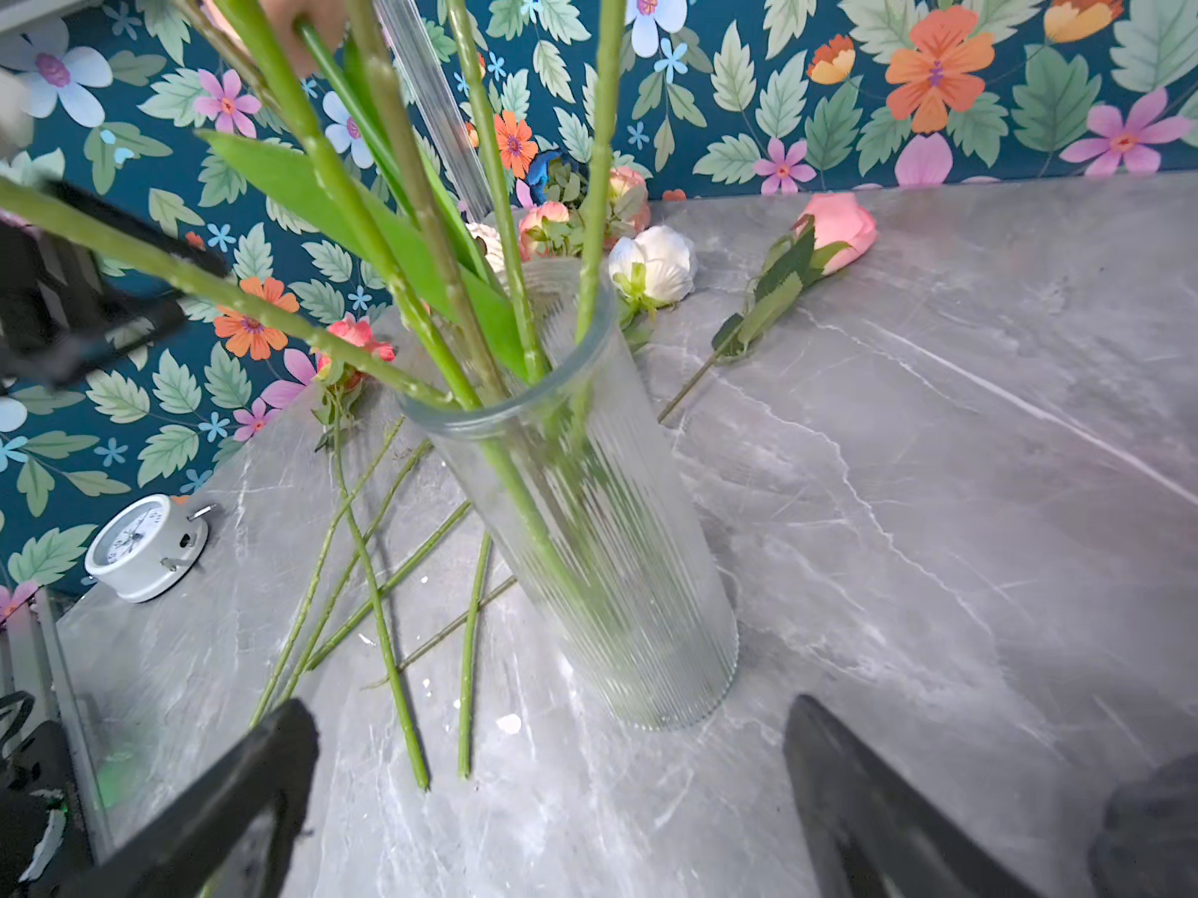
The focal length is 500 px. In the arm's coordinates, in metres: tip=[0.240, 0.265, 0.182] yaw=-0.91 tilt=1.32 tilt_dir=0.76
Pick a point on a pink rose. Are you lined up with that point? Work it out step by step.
Pink rose: pixel (835, 225)
Spot straight below the gripper: (697, 893)
Error right in the picture ≈ 0.189 m
Error up in the picture ≈ 0.339 m
Picture right, in the arm's axes = (cos(yaw), sin(yaw)) = (cos(-0.91), sin(-0.91)) = (0.614, -0.790)
Picture up, in the arm's axes = (-sin(yaw), cos(yaw)) = (0.790, 0.614)
Move = error right × picture right + error up × picture up = 0.189 × (0.614, -0.790) + 0.339 × (0.790, 0.614) = (0.384, 0.059) m
New position = tip + move = (0.240, 0.265) + (0.384, 0.059) = (0.624, 0.324) m
Distance to move = √(0.384² + 0.059²) = 0.389 m
Lined up (within 0.02 m)? 0.389 ≥ 0.02, so no
